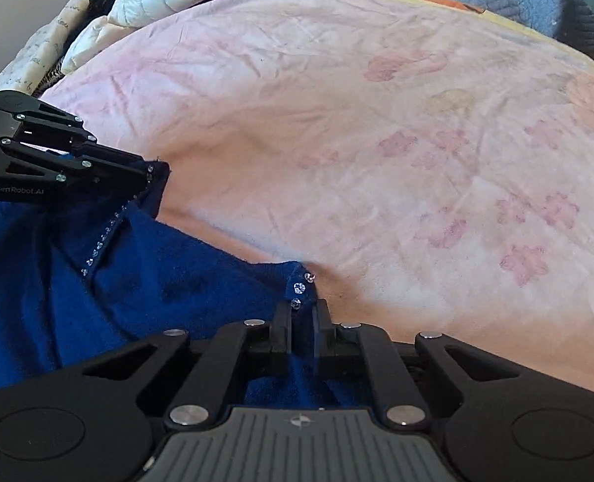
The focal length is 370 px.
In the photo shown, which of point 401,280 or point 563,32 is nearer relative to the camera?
point 401,280

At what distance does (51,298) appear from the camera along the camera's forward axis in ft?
0.648

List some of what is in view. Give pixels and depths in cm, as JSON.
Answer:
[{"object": "blue sweater", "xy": [56, 286], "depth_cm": 20.4}, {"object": "pink bed", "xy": [403, 113], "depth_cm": 22.4}]

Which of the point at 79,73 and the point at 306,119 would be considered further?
the point at 79,73

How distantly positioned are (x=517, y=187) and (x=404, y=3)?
0.285 meters

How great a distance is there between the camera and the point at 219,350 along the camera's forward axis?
81 mm

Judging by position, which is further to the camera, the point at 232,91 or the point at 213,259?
the point at 232,91

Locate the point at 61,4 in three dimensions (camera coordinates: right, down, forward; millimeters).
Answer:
(-1218, -1193, 1307)

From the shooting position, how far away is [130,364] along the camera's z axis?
7.6 cm

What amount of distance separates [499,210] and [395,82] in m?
0.132

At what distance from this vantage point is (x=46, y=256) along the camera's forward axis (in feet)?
0.723

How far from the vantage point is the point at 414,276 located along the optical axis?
159 mm

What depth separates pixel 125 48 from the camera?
1.549ft

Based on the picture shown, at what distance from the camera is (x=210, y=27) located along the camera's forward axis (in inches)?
15.81

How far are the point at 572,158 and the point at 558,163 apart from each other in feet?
0.045

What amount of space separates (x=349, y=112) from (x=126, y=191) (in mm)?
162

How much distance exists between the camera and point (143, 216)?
0.211 metres

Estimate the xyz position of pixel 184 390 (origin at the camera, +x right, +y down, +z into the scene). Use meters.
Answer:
(-0.021, 0.029, 0.064)
